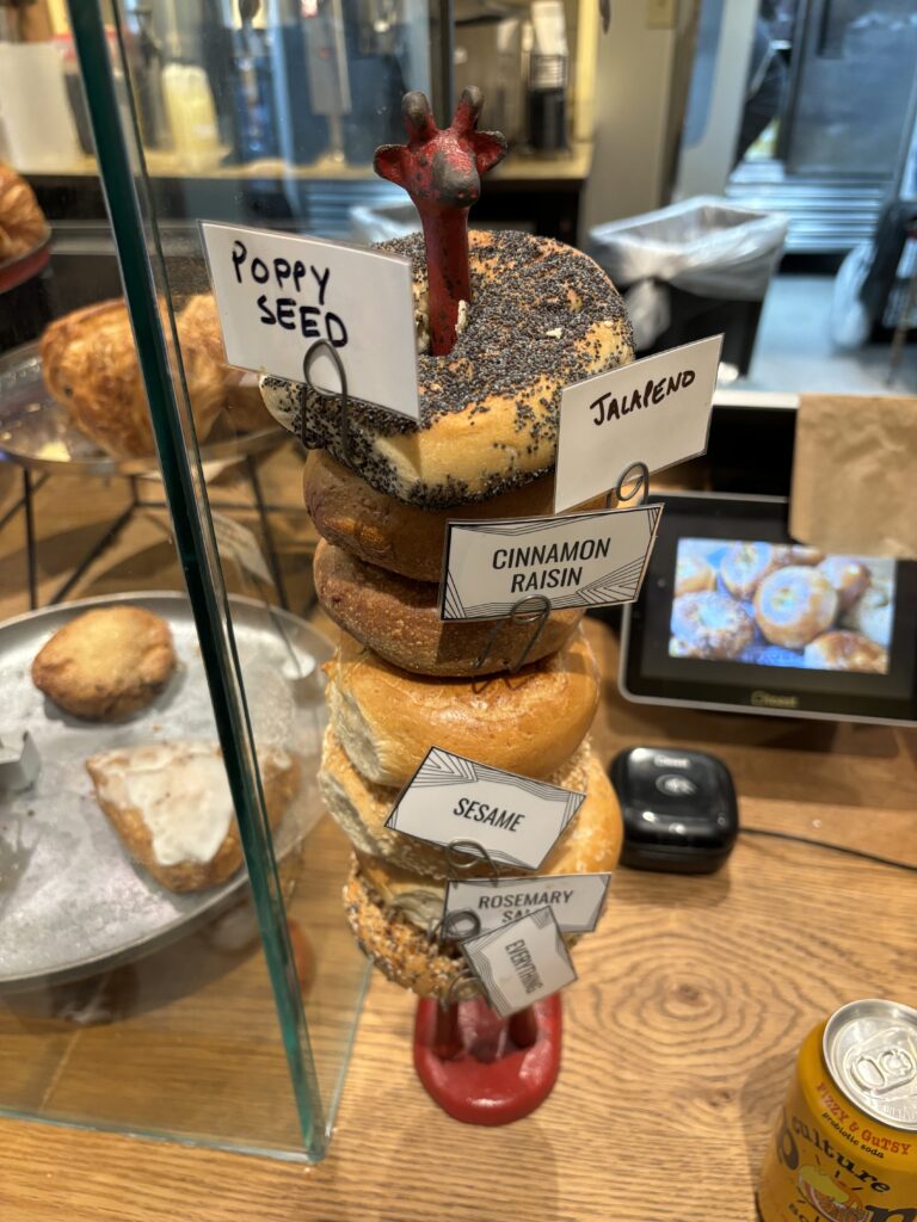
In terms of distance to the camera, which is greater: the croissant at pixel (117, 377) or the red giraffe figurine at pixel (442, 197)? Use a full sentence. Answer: Between the croissant at pixel (117, 377) and the red giraffe figurine at pixel (442, 197), the one lying at greater depth is the croissant.
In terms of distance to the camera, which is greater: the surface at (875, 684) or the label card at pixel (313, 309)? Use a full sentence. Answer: Between the surface at (875, 684) and the label card at pixel (313, 309), the one lying at greater depth is the surface at (875, 684).
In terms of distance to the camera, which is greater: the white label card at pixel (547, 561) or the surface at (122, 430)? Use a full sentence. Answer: Between the white label card at pixel (547, 561) and the surface at (122, 430), the one lying at greater depth is the surface at (122, 430).
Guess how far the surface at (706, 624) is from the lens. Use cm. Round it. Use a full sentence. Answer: Seen from the camera, the surface at (706, 624) lies at a depth of 87 centimetres.
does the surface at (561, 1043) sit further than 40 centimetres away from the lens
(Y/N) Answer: Y
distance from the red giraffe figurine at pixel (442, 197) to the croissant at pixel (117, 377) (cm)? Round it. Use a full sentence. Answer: A string stretched from the red giraffe figurine at pixel (442, 197) to the croissant at pixel (117, 377) would measure 47 centimetres.
